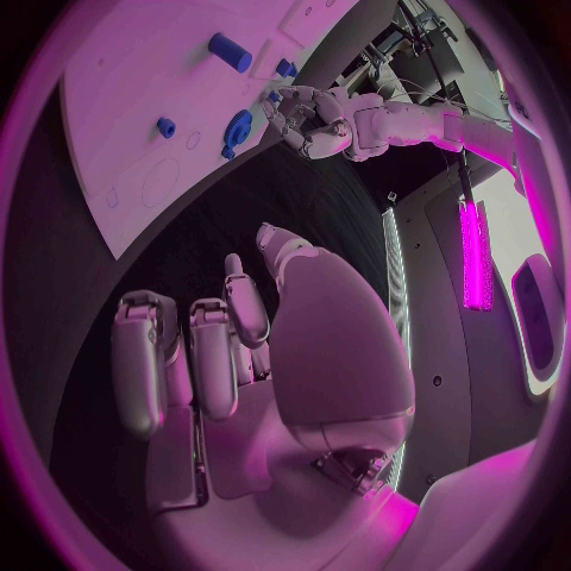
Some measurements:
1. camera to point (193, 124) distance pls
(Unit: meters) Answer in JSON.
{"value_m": 0.169}
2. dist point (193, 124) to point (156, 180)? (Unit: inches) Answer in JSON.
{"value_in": 3.4}
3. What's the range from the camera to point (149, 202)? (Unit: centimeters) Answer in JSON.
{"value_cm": 19.4}
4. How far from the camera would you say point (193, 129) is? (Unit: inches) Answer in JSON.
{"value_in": 7.0}
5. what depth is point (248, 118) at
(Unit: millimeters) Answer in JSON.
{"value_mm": 252}
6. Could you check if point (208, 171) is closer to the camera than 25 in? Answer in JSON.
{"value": true}
